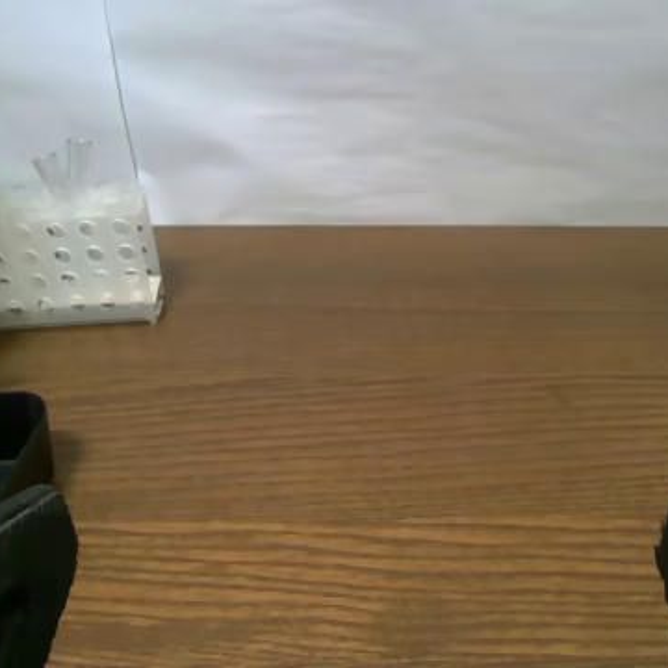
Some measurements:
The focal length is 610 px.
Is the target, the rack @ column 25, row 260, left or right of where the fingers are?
Left
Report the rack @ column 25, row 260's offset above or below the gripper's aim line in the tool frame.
0.083 m down
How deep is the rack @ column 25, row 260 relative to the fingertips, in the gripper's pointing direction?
0.334 m
